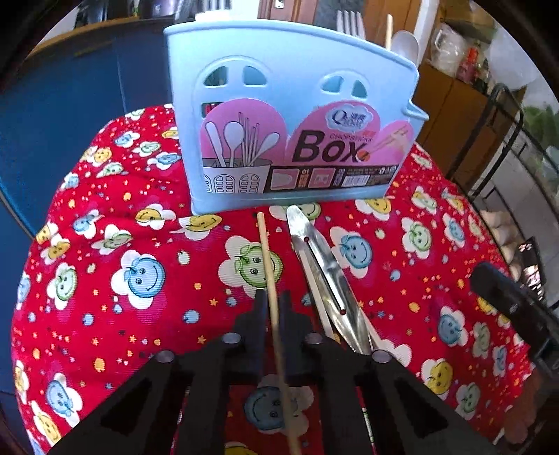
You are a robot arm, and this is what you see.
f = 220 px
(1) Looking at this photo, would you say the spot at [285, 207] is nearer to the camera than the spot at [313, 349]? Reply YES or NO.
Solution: NO
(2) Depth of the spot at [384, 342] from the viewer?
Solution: approx. 11.7cm
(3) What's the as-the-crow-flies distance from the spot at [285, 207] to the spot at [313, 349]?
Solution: approx. 10.8cm
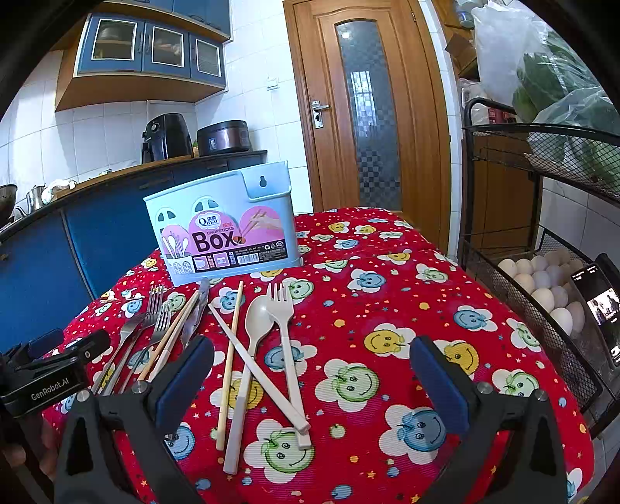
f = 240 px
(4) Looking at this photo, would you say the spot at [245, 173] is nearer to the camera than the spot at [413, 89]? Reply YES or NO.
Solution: YES
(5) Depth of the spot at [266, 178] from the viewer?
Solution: approx. 29.0cm
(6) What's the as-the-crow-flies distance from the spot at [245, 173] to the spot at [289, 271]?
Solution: approx. 14.2cm
